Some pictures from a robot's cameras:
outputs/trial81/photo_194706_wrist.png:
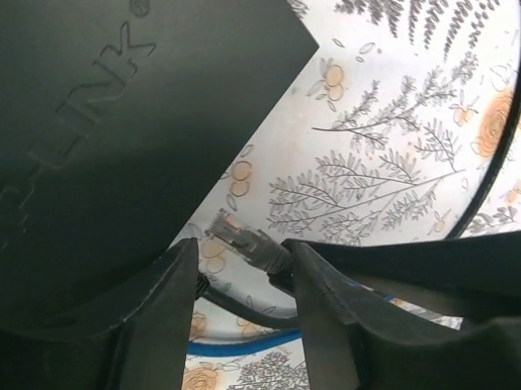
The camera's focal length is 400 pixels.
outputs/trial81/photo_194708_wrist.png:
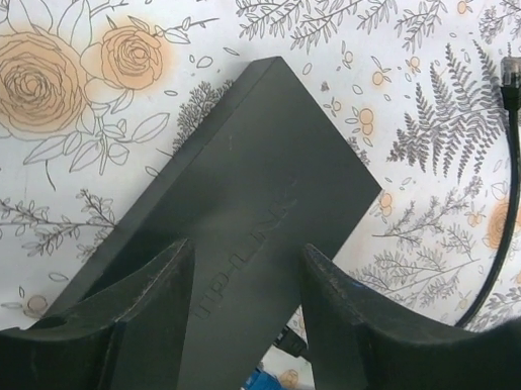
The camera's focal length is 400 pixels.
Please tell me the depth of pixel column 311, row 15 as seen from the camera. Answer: 21.1 cm
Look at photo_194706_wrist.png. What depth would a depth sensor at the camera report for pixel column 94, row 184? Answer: 11.3 cm
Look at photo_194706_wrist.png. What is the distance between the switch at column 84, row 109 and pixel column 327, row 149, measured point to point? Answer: 12.0 cm
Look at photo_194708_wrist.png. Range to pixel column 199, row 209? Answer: 17.2 cm
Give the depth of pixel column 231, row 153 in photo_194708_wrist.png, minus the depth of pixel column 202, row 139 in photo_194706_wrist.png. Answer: 4.5 cm
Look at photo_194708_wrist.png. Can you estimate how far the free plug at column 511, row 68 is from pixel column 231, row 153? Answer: 24.2 cm
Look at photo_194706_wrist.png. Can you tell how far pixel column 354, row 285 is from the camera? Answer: 10.0 cm
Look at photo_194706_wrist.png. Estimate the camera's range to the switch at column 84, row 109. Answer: 10.6 cm
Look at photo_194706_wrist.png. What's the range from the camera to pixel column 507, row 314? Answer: 10.2 cm
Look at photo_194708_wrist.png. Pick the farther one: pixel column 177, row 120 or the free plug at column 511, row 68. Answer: the free plug at column 511, row 68
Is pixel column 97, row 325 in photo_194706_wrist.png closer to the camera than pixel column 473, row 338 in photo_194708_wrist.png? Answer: nope
